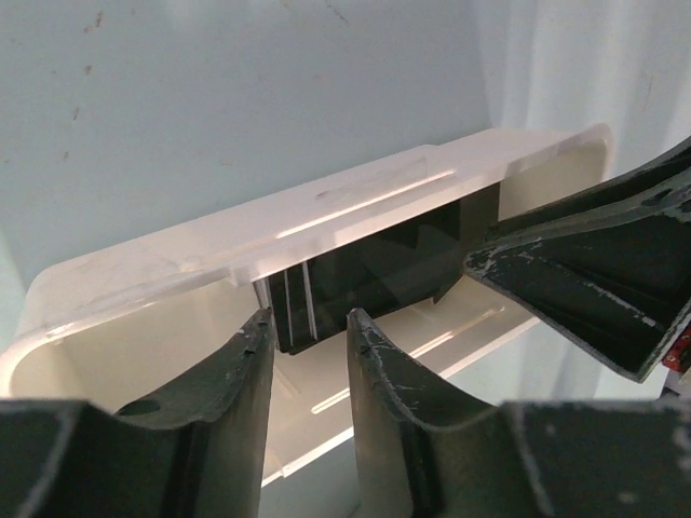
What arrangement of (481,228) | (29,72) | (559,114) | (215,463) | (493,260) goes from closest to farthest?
(215,463) < (29,72) < (493,260) < (481,228) < (559,114)

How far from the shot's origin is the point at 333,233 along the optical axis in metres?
0.155

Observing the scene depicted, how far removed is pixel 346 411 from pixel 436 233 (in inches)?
4.15

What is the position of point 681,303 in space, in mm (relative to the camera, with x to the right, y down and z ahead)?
(114, 15, 165)

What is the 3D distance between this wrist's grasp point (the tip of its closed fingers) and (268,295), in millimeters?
66

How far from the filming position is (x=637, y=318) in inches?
6.97

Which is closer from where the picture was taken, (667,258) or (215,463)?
(215,463)

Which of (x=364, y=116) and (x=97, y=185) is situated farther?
(x=364, y=116)

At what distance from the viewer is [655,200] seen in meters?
0.161

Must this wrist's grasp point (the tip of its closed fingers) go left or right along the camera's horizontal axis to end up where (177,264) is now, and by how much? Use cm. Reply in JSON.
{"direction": "left", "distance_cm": 4.2}

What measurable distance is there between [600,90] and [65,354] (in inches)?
13.90

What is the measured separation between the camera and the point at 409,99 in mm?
232

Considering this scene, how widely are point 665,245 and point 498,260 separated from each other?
59 mm

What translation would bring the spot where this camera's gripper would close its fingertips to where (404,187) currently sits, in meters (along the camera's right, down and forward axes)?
(0.035, -0.048, 0.038)

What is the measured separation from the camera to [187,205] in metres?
0.185

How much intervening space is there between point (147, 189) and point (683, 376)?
205mm

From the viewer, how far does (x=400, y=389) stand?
0.273 ft

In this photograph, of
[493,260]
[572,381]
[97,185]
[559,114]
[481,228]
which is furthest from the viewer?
[572,381]

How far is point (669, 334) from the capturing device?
6.52 inches

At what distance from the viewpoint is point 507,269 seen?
0.668ft

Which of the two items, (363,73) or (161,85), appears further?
(363,73)

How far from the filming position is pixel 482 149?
0.748 ft

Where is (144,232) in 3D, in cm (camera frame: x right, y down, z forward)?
(-8.0, -1.0, 17.9)

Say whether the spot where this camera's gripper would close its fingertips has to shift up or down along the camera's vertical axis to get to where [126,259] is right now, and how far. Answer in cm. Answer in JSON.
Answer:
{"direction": "up", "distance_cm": 1.9}

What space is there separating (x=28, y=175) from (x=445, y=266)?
0.654ft

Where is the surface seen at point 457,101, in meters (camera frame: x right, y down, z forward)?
(0.059, -0.084, 0.251)

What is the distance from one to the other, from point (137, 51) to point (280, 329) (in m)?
0.129
